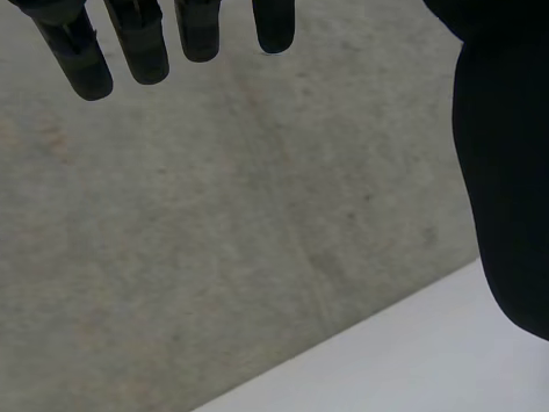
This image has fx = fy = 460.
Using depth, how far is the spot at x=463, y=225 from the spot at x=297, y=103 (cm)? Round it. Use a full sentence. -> The distance of the spot at x=463, y=225 from the spot at x=297, y=103 is about 34 centimeters.
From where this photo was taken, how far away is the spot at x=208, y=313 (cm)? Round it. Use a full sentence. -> The camera depth at the spot at x=208, y=313 is 63 centimeters.
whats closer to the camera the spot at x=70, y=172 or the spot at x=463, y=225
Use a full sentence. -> Of the spot at x=70, y=172 and the spot at x=463, y=225, the camera is closer to the spot at x=70, y=172.
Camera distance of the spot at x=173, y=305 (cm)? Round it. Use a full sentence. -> The spot at x=173, y=305 lies at roughly 62 centimeters from the camera.
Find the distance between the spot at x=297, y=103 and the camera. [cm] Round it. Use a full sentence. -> The z-distance from the camera to the spot at x=297, y=103 is 69 centimeters.
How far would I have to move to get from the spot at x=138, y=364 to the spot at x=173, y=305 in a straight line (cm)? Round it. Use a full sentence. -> The 3D distance between the spot at x=138, y=364 and the spot at x=173, y=305 comes to 9 centimeters.
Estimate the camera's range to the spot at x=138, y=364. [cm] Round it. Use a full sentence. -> In camera coordinates, the spot at x=138, y=364 has a depth of 60 centimeters.
